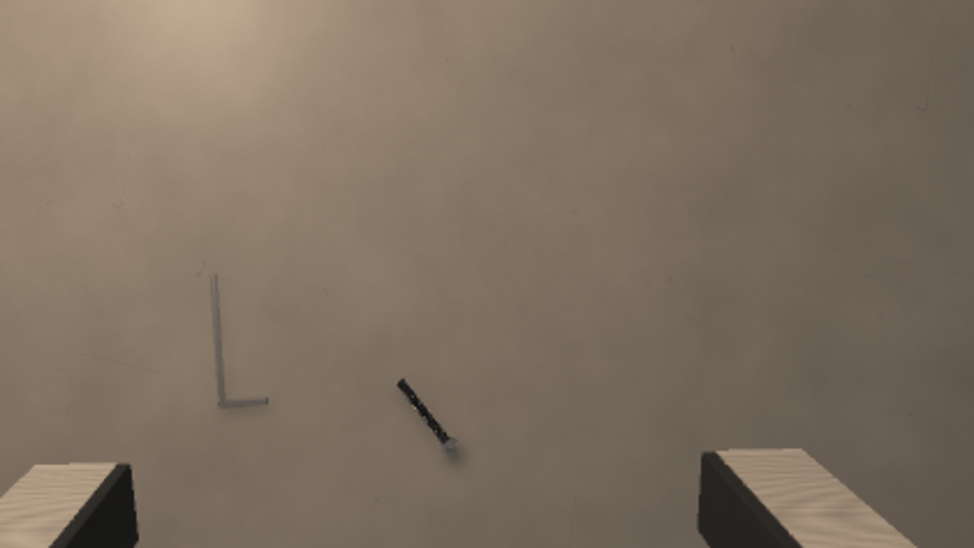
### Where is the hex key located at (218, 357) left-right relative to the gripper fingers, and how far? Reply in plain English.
To line the gripper up with the hex key located at (218, 357), it needs to move 9.5 centimeters to the left.

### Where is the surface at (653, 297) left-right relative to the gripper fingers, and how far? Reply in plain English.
To line the gripper up with the surface at (653, 297), it needs to move 12.2 centimeters to the right.

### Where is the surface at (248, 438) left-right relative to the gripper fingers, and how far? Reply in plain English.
To line the gripper up with the surface at (248, 438), it needs to move 8.0 centimeters to the left.

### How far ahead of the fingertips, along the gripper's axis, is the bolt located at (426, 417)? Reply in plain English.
Measured along the approach axis, the fingertips are short of the bolt located at (426, 417) by 28.9 centimeters.

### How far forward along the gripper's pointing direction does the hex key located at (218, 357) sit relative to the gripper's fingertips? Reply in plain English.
The fingertips would draw even with the hex key located at (218, 357) after a forward move of 30.3 centimeters.

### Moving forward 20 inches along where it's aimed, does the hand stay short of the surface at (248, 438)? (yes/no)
no

